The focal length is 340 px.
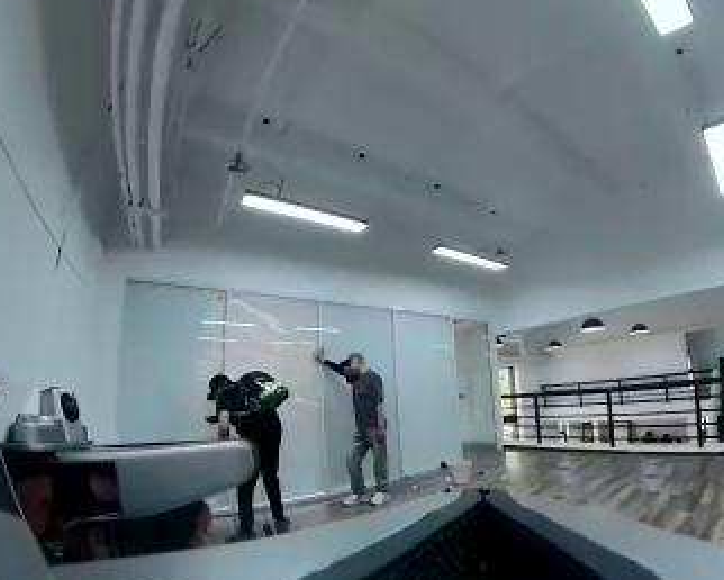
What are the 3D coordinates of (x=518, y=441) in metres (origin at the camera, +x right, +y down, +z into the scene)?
(2.578, 2.654, 5.068)

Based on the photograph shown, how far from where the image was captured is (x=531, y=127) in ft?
9.700

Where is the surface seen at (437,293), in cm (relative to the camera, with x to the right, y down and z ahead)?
(117.7, 4.4, 536.2)

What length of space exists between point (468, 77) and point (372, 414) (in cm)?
335.4

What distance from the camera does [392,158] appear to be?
3.783m

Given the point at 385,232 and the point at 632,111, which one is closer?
the point at 632,111

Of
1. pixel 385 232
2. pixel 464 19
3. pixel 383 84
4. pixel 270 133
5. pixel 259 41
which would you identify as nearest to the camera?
pixel 464 19

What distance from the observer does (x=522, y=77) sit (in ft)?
8.133

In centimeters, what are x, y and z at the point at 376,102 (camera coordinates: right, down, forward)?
(5.2, -173.8, 306.4)

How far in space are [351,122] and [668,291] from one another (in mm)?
4309

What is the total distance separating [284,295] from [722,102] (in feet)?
16.692

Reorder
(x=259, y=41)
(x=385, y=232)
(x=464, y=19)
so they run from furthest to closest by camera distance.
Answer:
1. (x=385, y=232)
2. (x=259, y=41)
3. (x=464, y=19)

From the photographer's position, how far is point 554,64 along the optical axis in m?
2.249

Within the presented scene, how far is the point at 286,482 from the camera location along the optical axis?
361.9cm

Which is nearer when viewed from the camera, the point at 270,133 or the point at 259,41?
the point at 259,41

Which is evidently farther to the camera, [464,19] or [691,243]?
[691,243]

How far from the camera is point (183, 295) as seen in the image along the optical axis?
148.16 inches

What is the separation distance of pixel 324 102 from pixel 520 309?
436.9 cm

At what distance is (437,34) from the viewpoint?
2.321m

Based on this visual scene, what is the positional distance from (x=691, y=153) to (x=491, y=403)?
4.839 metres

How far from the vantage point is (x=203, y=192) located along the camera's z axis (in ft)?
13.412

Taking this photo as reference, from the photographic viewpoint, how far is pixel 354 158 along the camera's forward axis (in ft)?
12.612

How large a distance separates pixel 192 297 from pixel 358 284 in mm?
2046
